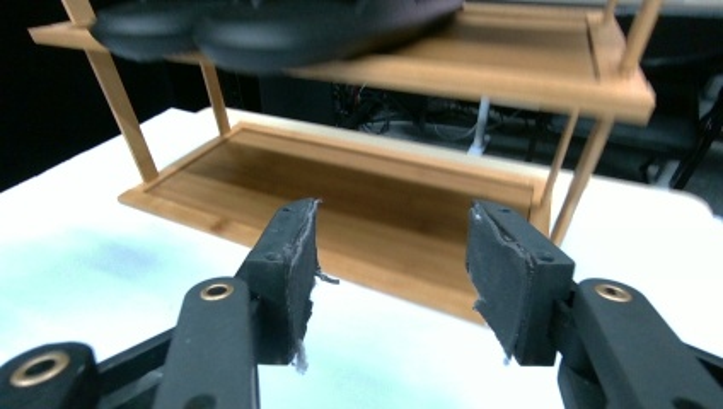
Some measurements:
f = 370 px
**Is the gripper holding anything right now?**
No, nothing

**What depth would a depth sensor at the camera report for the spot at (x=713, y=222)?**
15.0 in

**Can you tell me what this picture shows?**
A robot gripper with two worn dark fingers is open in front of a two-tier wooden rack on a white table, with dark objects on the rack's upper tier.

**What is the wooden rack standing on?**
A white table

